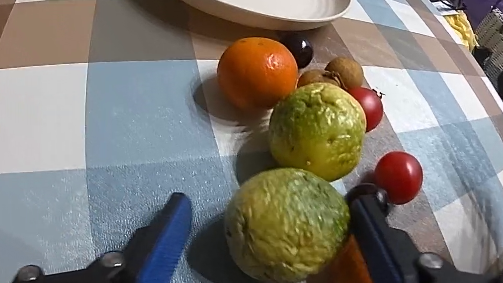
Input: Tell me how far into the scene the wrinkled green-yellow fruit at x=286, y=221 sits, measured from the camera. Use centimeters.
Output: About 9.7 cm.
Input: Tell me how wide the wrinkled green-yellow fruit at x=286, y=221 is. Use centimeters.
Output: About 4.4 cm.
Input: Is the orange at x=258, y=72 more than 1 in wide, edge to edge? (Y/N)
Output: Y.
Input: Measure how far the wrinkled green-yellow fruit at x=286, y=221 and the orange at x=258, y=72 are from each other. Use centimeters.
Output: About 7.5 cm.
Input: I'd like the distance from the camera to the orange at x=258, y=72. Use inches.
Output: About 5.7 in.
